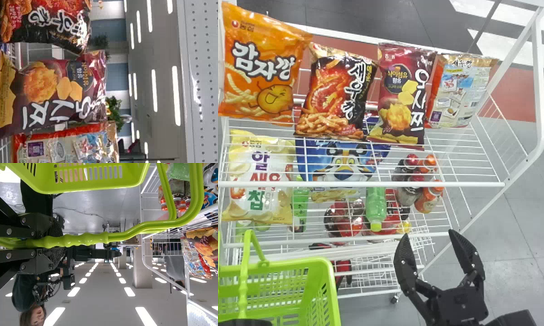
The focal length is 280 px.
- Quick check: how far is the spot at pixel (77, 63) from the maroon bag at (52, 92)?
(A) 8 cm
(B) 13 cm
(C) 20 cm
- A
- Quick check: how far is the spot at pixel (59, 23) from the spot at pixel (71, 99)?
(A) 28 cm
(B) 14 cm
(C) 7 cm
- B
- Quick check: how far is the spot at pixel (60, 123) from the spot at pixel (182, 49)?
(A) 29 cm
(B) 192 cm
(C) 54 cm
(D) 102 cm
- A
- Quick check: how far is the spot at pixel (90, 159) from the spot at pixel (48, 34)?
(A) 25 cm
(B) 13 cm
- A
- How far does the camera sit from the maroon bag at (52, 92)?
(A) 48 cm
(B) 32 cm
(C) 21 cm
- A
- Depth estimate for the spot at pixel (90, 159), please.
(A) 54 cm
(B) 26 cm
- A
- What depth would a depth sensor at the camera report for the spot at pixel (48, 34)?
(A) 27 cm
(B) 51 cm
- B
